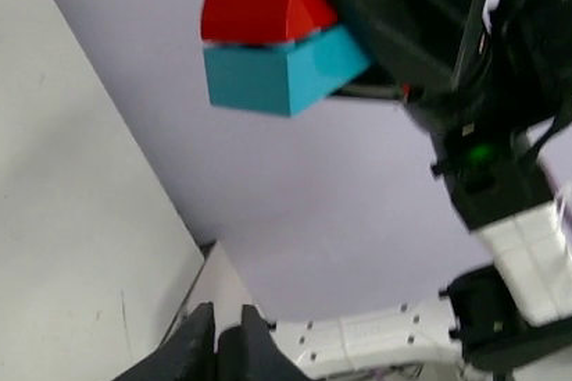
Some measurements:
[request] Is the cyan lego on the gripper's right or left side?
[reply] Right.
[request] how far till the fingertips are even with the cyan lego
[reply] ~5.8 cm.
